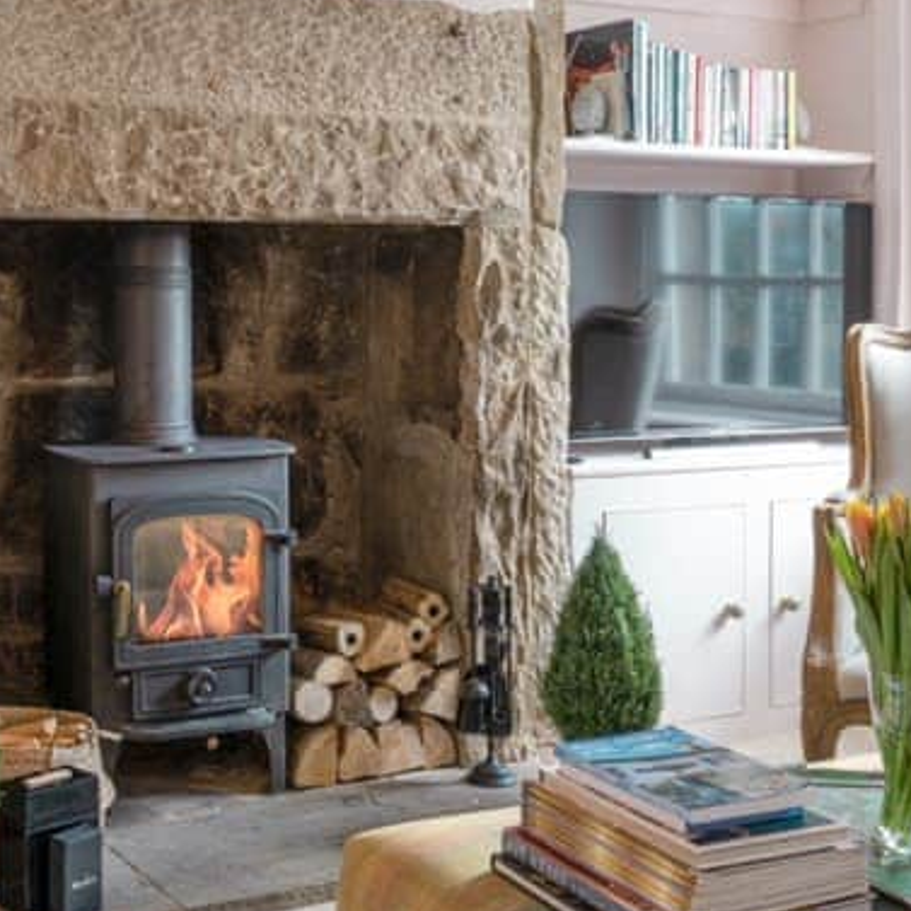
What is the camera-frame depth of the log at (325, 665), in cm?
365.9
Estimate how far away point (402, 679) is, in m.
3.723
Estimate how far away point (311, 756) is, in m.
3.627
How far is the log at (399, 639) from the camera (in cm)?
370.7
